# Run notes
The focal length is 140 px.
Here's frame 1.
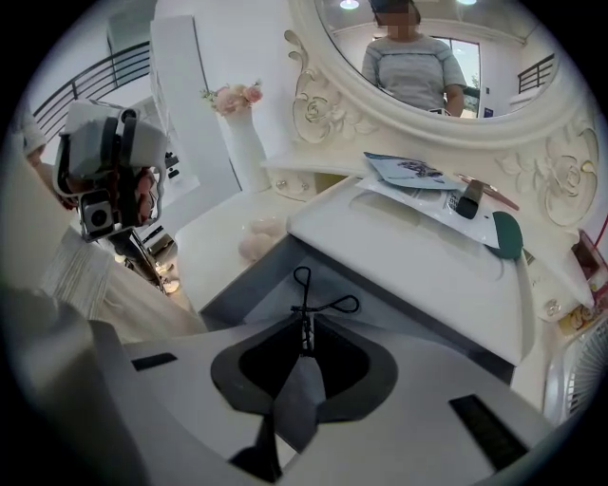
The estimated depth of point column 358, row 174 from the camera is 19.7 centimeters.
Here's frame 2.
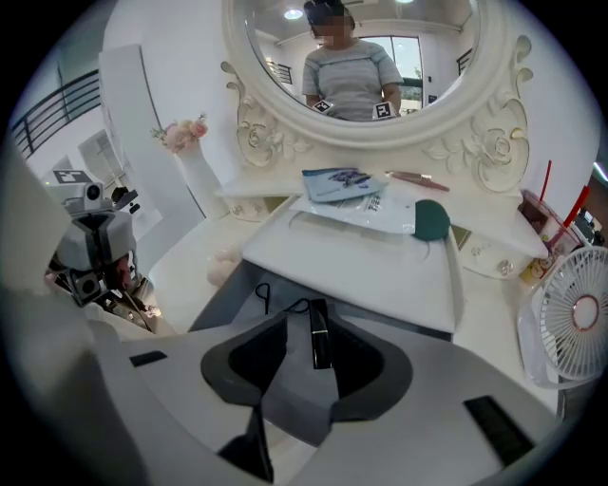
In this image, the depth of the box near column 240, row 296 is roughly 18.4 centimeters.
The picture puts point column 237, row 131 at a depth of 31.3 centimeters.
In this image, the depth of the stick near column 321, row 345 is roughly 13.3 centimeters.
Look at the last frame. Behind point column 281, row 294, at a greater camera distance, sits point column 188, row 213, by 61.1 centimeters.
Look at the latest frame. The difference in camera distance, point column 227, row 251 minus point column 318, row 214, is 7.6 centimeters.
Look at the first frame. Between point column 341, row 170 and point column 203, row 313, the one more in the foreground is point column 203, row 313.
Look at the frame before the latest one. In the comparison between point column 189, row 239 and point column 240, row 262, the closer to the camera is point column 240, row 262.
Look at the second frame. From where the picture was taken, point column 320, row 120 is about 22.4 centimeters away.
